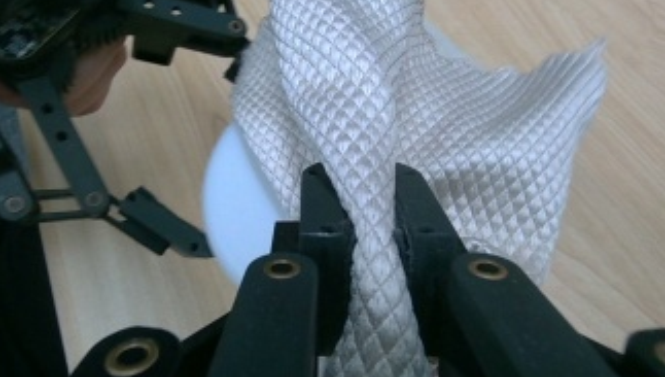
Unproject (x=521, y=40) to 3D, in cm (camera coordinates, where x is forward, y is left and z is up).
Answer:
(28.8, -12.2, 9.6)

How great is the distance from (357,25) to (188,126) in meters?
0.218

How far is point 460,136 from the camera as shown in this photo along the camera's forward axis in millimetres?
123

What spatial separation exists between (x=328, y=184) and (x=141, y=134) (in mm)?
241

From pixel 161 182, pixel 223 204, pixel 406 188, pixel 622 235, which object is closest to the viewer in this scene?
pixel 406 188

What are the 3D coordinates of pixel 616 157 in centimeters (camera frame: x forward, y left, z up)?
(24.6, -15.4, 1.7)

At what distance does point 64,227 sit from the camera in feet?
0.887

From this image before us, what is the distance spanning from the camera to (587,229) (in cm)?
23.2

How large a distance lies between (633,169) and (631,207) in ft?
0.073

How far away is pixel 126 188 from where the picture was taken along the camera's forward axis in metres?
0.277

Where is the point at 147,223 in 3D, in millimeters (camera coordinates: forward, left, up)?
(149, 62, -12)

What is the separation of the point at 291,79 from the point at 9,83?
109mm

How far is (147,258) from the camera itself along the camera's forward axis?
0.837 ft

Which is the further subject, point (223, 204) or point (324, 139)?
point (223, 204)

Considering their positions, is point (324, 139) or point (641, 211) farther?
point (641, 211)

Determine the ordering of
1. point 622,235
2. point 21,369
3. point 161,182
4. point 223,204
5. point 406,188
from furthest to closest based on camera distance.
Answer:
point 21,369 > point 161,182 > point 622,235 > point 223,204 > point 406,188

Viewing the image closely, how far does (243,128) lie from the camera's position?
11.9 cm

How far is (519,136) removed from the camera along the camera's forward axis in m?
0.115

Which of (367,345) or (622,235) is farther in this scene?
(622,235)

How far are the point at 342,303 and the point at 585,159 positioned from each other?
220mm

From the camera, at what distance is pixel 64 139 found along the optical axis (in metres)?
0.146

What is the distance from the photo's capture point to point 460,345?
6.4cm
